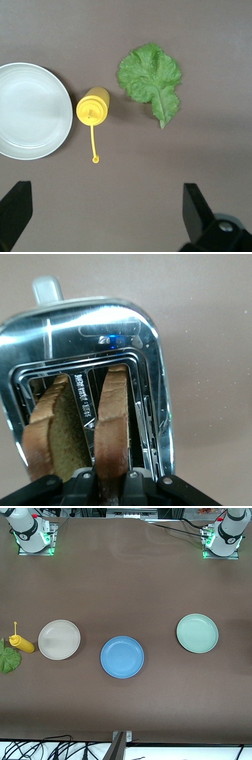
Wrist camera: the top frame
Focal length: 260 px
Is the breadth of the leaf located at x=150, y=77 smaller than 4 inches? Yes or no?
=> No
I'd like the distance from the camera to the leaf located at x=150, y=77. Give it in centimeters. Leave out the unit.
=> 51
